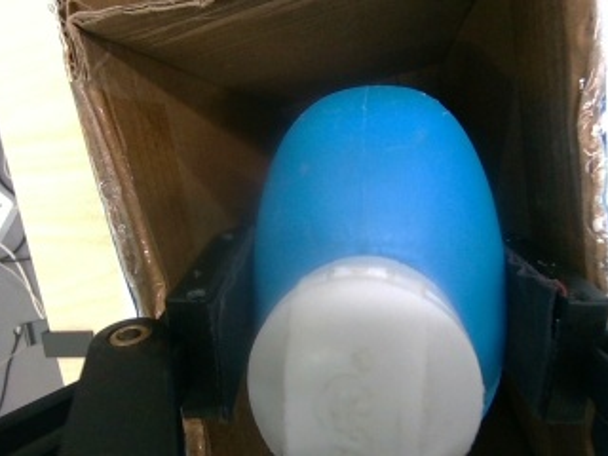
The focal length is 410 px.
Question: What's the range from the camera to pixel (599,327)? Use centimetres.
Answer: It's 6.4 cm away.

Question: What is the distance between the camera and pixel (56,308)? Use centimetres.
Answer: 33.0 cm or so.

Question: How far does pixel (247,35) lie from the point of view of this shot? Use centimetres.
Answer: 11.0 cm or so.

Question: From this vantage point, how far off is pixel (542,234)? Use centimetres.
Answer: Roughly 8.0 cm.

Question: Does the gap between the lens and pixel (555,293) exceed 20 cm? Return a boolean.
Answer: false

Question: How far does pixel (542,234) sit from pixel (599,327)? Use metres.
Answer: I'd say 0.022 m.

